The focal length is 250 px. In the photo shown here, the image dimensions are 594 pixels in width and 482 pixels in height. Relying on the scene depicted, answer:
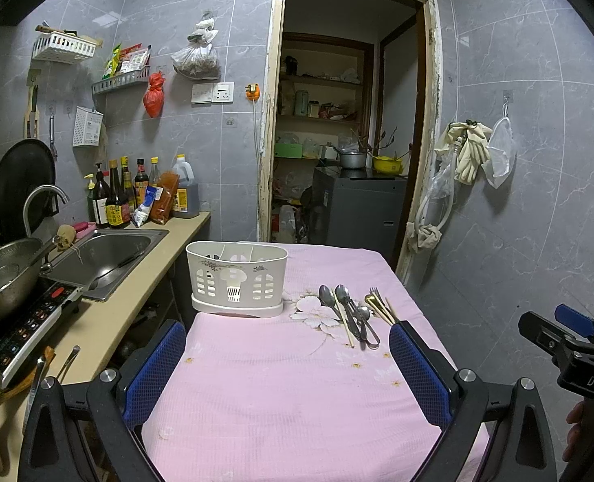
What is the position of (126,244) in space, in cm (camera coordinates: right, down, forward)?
(-62.2, 0.7, 76.8)

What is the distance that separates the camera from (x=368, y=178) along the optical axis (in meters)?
1.416

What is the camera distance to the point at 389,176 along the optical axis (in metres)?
1.458

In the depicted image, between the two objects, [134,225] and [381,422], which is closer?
[381,422]

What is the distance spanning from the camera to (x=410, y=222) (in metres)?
1.068

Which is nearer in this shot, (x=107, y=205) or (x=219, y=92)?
(x=107, y=205)

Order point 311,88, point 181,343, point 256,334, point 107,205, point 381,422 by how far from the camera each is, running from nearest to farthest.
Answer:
1. point 181,343
2. point 381,422
3. point 256,334
4. point 107,205
5. point 311,88

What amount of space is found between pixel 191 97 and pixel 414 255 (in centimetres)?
125.1

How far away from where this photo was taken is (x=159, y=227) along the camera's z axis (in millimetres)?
831

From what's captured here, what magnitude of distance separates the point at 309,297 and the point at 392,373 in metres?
0.250

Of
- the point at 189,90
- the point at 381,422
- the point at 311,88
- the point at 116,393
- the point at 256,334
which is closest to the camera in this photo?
the point at 116,393

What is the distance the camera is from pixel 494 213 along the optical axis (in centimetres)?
71.4

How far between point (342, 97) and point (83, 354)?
2.493 meters

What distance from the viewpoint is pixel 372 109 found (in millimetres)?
1956

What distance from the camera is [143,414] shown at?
0.056 metres

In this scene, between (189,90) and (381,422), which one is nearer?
(381,422)

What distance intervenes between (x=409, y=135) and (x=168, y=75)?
1.430 metres

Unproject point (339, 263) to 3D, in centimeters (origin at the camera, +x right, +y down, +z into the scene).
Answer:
(12.0, 6.3, 70.8)

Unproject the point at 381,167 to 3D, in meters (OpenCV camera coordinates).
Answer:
(0.544, -0.478, 1.511)

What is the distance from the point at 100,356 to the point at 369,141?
7.622 ft

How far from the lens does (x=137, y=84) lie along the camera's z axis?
742mm

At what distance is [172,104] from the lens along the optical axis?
82.9 centimetres

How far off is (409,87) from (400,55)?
33.9 centimetres
